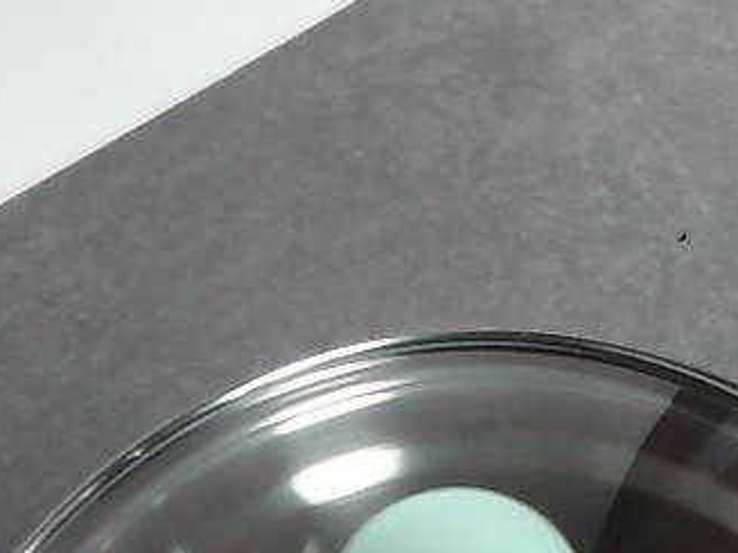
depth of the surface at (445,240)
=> Looks like 46 centimetres.
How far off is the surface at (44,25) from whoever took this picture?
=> It's about 51 centimetres away.
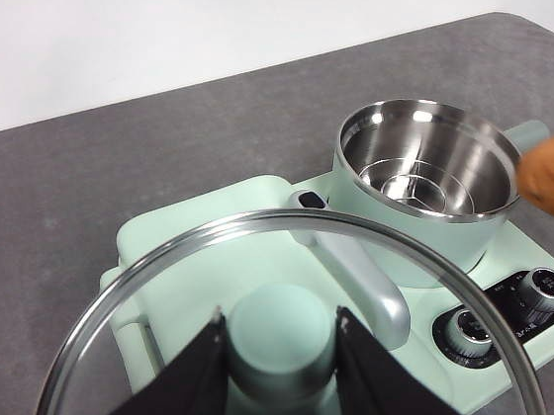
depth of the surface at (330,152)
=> Looks like 60 centimetres.
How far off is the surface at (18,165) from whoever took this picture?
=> It's about 56 centimetres away.
